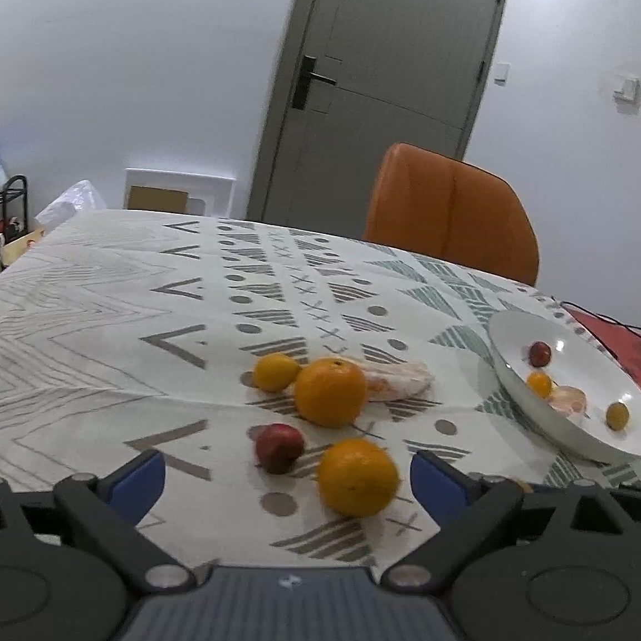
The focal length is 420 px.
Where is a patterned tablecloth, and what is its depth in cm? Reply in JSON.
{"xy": [71, 331], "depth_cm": 25.3}
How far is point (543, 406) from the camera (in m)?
0.248
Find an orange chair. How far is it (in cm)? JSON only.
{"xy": [450, 208], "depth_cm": 82.3}
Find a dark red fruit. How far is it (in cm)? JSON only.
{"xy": [278, 448], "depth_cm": 19.6}
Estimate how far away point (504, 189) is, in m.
0.830
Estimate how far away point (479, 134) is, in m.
1.481
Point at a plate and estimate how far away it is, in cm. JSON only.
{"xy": [595, 370], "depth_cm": 35.3}
